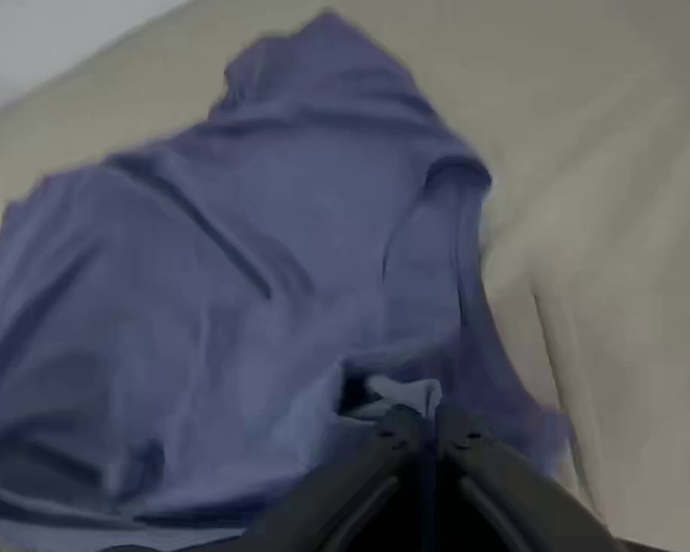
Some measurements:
z offset the spot at (137, 96) from the spot at (122, 465):
32.3 centimetres
depth at the spot at (660, 159):
22.7 centimetres
the spot at (331, 121) depth estimate:
33.6 centimetres
nearer of the spot at (658, 29) and the spot at (388, 495):
The spot at (388, 495)
distance camera to the spot at (680, 156):
22.1 centimetres
